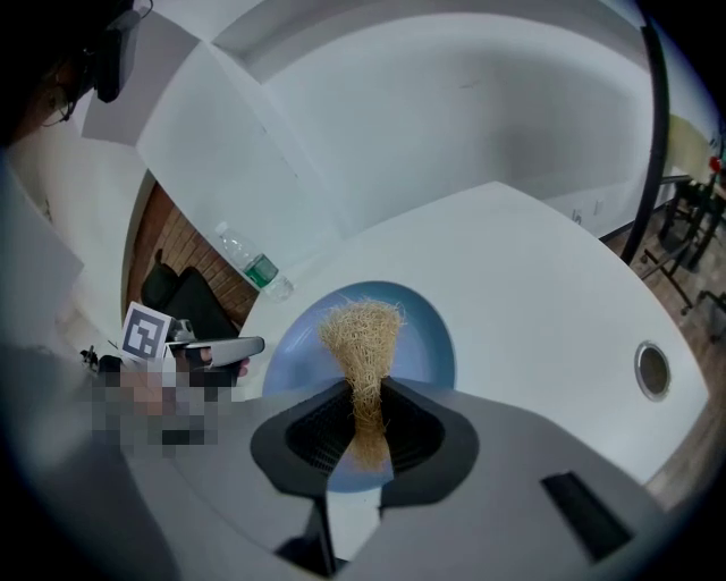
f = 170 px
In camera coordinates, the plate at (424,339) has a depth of 18 cm.
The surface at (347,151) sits 44 cm from the camera.
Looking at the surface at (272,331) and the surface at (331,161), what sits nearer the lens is the surface at (272,331).
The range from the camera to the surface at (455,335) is 18 cm.
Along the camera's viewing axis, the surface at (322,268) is 45 cm out.
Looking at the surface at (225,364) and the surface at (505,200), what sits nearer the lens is the surface at (225,364).
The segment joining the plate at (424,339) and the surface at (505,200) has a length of 37 cm.
